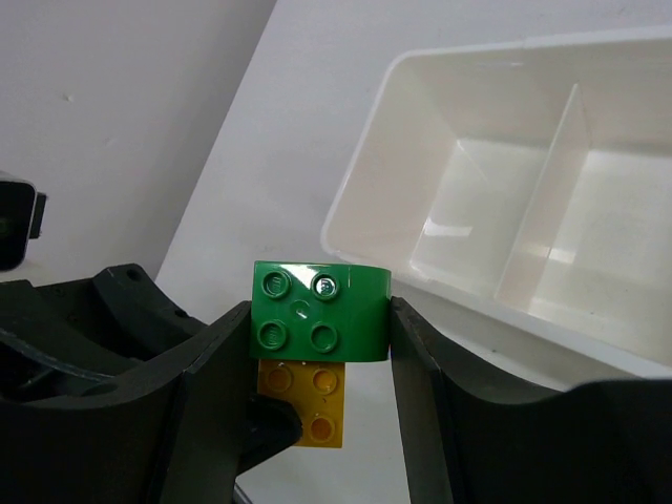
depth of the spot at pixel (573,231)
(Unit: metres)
0.257
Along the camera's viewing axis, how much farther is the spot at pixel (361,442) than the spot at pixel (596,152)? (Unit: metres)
0.055
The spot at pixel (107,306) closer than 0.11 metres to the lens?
No
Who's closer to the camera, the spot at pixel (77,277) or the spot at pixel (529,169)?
spot at pixel (529,169)
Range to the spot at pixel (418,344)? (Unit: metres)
0.100
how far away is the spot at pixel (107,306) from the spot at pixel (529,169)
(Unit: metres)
0.274
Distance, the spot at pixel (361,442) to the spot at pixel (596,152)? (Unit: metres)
0.261
